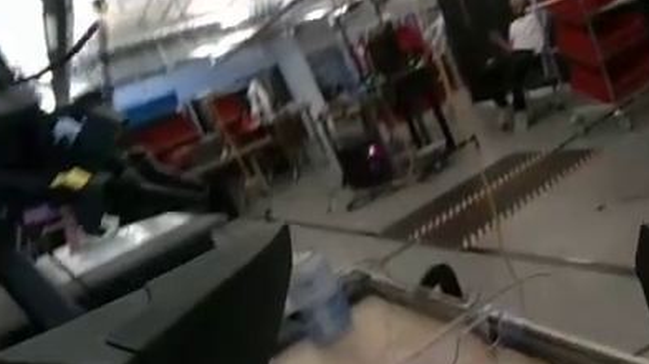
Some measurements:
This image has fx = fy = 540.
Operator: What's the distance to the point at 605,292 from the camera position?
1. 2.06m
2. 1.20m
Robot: 1. 2.06m
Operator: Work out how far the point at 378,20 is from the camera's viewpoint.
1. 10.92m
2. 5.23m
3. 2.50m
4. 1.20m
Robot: 2. 5.23m
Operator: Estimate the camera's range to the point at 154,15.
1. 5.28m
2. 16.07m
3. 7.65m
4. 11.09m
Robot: 1. 5.28m
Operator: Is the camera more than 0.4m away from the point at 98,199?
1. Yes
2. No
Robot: 1. Yes
